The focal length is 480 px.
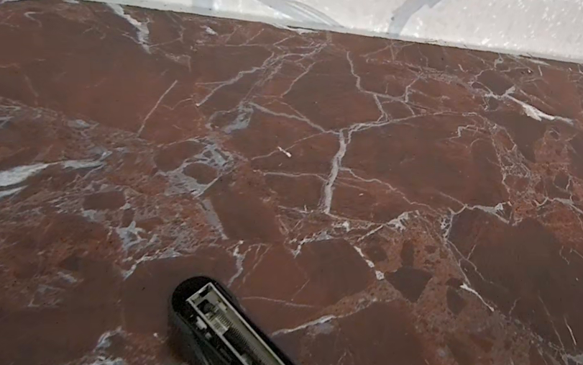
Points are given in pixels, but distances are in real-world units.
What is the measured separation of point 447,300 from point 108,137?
0.789 ft

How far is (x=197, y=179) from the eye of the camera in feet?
1.14

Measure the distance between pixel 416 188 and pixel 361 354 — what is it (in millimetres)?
135

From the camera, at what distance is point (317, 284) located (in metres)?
0.31

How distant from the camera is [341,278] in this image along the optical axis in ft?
1.04

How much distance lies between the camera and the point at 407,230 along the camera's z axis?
34.6cm

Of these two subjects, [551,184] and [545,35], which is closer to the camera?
[551,184]

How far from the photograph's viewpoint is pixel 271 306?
30.0 centimetres

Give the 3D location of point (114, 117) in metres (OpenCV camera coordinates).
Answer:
(-0.111, -0.043, 0.369)

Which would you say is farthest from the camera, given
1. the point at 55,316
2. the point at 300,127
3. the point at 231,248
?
the point at 300,127

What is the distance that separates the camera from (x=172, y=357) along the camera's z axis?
27.8 centimetres

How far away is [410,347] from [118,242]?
17.4cm

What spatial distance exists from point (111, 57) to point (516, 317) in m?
0.34

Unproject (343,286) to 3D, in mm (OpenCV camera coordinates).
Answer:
(35, 60, 313)

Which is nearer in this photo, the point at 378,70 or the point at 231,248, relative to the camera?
the point at 231,248

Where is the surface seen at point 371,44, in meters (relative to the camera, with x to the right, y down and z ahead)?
(0.082, -0.132, 0.487)

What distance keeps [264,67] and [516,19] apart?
0.34m

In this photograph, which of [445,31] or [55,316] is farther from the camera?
[445,31]

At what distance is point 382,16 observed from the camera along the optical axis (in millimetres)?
530

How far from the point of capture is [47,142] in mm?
347

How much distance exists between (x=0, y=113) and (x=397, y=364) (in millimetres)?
279

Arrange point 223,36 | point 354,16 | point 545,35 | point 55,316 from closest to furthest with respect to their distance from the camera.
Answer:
point 55,316, point 223,36, point 354,16, point 545,35

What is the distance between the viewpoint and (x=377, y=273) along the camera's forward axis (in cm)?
32.2
